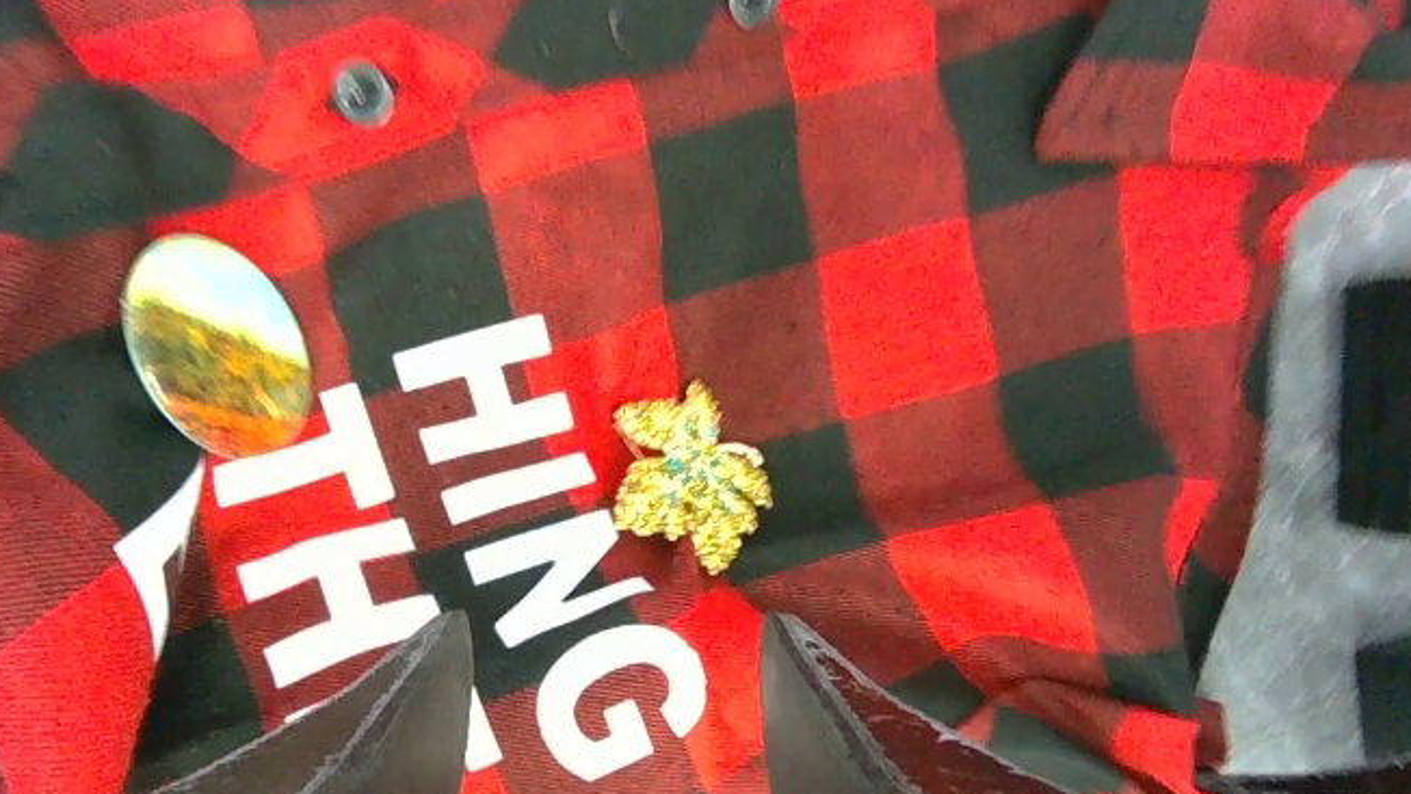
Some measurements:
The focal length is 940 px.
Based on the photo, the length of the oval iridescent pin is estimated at 2 inches.
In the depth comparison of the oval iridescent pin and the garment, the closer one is the oval iridescent pin.
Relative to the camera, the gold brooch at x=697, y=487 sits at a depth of 9 inches.
